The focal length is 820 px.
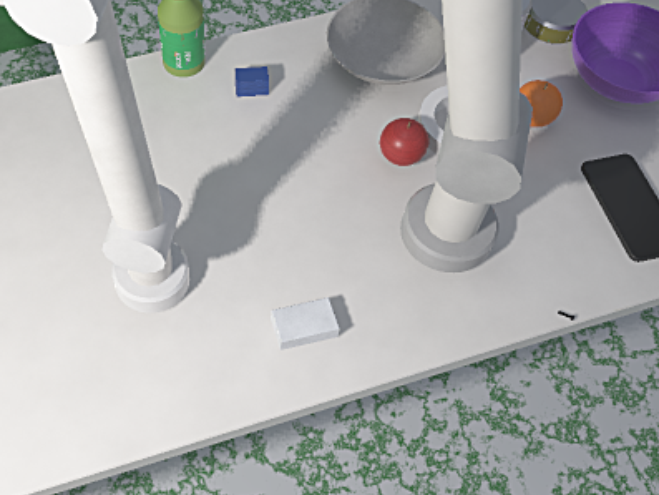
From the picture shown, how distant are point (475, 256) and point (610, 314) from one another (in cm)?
17.6

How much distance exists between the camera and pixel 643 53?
1.22m

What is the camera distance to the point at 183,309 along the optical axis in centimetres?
94.9

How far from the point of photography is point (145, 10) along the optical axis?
2143mm

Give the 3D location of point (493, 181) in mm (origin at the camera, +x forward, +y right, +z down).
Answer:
(858, 166, -68)

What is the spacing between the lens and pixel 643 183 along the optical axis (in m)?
1.10

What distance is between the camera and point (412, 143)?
104.3 centimetres

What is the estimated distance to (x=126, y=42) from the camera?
207.9cm

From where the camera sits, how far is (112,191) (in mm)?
762

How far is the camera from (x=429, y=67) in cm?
115.1

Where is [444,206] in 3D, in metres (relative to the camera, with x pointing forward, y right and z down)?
(0.946, 0.128, -0.047)

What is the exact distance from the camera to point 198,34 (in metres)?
1.08

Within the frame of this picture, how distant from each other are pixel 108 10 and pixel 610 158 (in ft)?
2.45

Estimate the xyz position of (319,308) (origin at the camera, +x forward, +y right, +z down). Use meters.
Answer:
(0.943, -0.013, 0.069)
